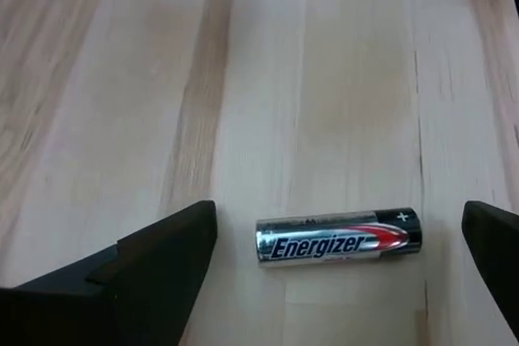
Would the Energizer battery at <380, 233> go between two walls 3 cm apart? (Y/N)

Y

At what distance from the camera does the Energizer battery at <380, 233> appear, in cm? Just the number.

10.3

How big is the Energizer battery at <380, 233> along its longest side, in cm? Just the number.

5.0

